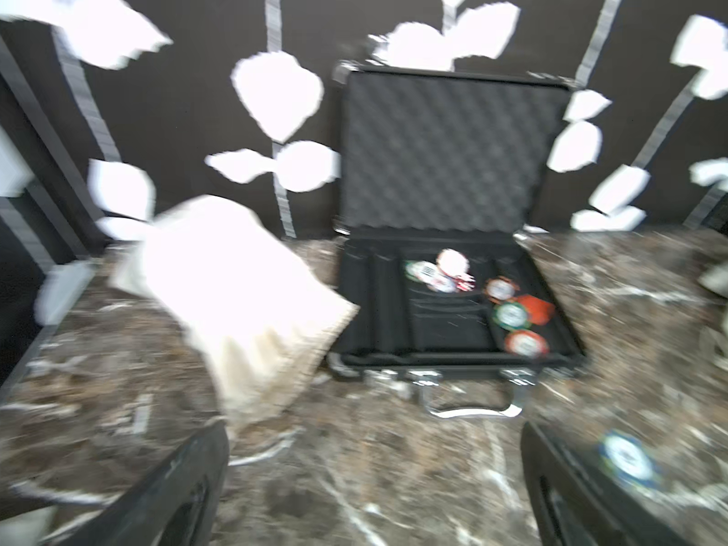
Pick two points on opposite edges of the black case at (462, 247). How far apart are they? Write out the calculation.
True span ≈ 33.3 cm
Endpoints: (455, 378), (472, 75)
Span in the image = sqrt((472 - 455)^2 + (378 - 75)^2) = 303 px
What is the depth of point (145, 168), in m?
0.426
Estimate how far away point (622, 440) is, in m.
0.255
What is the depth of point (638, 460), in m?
0.245
